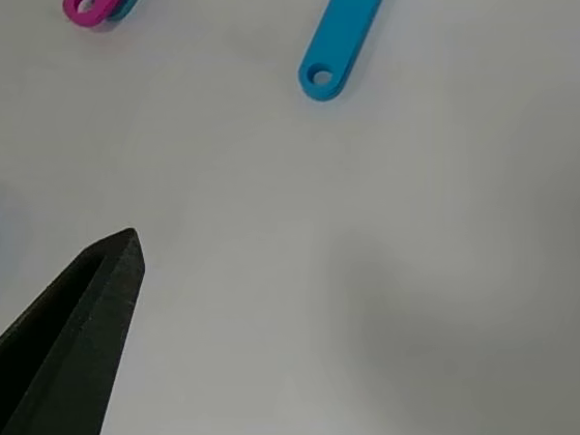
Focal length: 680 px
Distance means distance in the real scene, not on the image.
The distance separating the point at (63, 205) and the point at (418, 108) is roughly 0.147 metres.
The point at (325, 117) is at a depth of 0.270 metres.
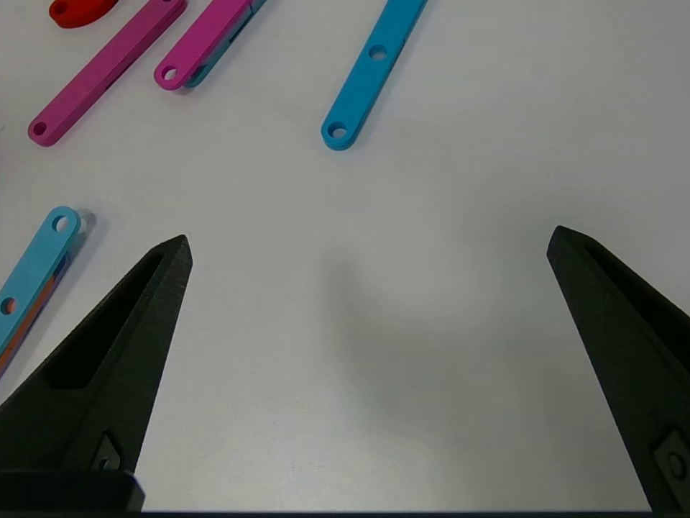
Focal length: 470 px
The distance separating the point at (91, 447) and the point at (554, 347) is roughly 0.187 metres.
The point at (14, 54) is at a depth of 0.301 metres.
